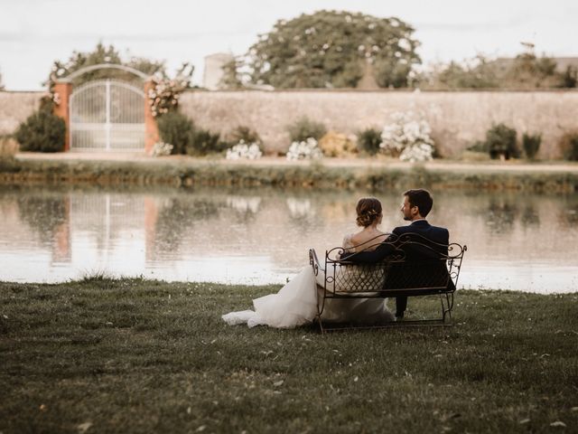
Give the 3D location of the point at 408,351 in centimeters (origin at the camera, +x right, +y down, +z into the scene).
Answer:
(78, 87, 561)

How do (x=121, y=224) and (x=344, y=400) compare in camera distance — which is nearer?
(x=344, y=400)

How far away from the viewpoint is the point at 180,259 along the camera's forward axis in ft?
37.6

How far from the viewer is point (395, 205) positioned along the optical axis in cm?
1898

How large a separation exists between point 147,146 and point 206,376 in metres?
27.3

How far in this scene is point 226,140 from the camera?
103 feet

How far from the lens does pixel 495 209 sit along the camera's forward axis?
1902 cm

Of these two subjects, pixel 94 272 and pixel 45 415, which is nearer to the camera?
pixel 45 415

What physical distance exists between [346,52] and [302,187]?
1251 inches

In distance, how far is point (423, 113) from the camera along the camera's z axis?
3061cm

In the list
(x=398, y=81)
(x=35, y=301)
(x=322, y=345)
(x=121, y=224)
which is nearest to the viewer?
(x=322, y=345)

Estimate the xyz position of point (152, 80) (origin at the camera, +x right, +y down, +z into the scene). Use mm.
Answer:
(-5021, -4988, 31641)

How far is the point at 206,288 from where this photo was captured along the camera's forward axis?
315 inches

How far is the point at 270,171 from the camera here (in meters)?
23.9

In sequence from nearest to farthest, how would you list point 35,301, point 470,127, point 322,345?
point 322,345, point 35,301, point 470,127

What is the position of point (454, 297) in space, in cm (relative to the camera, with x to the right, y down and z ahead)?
(153, 75, 795)

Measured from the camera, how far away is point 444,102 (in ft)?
102

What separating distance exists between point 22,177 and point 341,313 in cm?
1954

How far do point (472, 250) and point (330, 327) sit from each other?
694 centimetres

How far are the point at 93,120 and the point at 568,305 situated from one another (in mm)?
27154

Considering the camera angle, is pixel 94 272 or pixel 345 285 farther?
pixel 94 272

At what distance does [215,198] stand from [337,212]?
3874mm

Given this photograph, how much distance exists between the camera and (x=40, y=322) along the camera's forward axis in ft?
20.2
